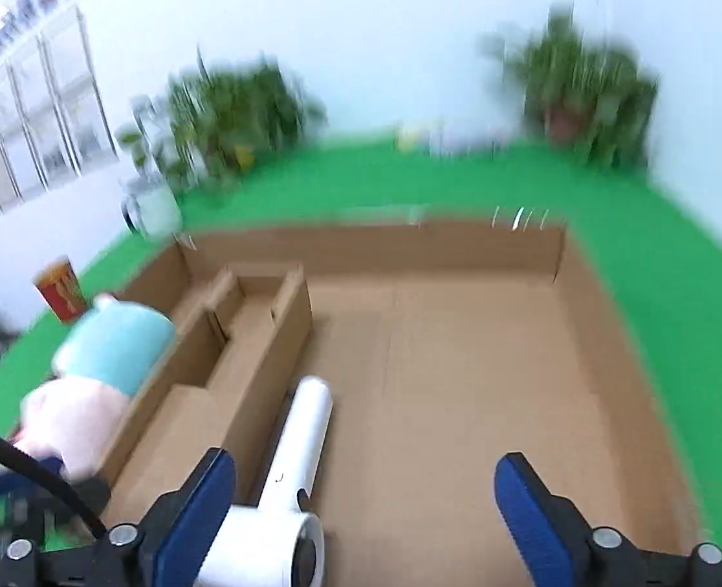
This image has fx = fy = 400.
<question>The white hair dryer is how far from the camera?</question>
<answer>The white hair dryer sits about 234 mm away.</answer>
<question>How far into the scene is the spot at (521, 231), counting from the camera?</question>
<answer>It's about 394 mm away.</answer>
<question>Locate an open cardboard box with one point.</question>
<answer>(607, 312)</answer>
